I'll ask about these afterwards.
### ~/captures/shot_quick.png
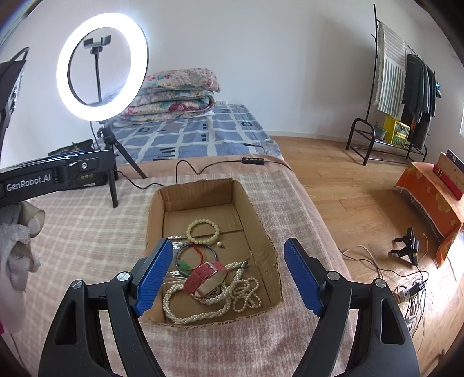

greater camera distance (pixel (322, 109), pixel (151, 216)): pixel (322, 109)
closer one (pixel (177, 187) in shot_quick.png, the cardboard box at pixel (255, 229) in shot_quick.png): the cardboard box at pixel (255, 229) in shot_quick.png
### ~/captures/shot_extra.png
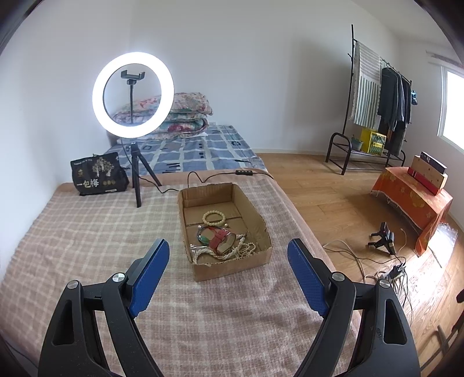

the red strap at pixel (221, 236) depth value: 343 mm
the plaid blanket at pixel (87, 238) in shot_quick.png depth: 297 mm
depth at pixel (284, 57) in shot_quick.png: 1172 mm
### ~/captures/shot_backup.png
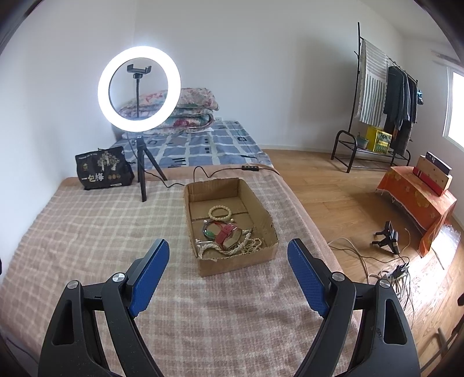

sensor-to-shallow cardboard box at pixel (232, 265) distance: 316 mm
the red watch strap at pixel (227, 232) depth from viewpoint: 342 mm
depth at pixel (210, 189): 515 mm
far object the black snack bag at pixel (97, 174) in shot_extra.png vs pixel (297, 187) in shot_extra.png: pixel (297, 187) in shot_extra.png
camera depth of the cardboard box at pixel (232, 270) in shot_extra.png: 322 mm
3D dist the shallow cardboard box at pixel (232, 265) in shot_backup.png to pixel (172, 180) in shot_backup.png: 418 mm
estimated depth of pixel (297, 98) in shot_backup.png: 1575 mm
